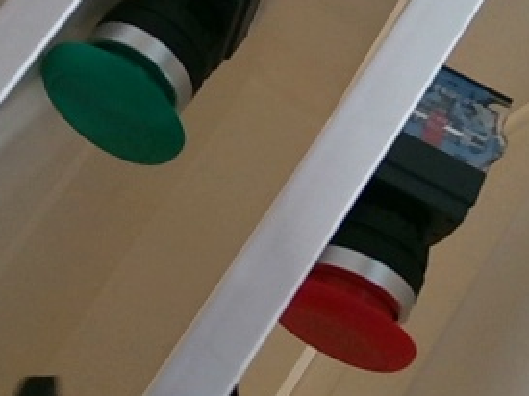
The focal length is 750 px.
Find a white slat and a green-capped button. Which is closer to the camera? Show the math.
White slat: at (326, 168), depth ≈ 13.5 cm
Green-capped button: at (118, 102), depth ≈ 17.0 cm
Compare the depths: 13.5 < 17.0
Closer to the camera: white slat
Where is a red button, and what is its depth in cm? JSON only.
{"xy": [349, 320], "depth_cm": 17.2}
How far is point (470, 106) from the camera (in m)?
0.189
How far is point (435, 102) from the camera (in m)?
0.188
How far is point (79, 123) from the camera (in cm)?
17.9
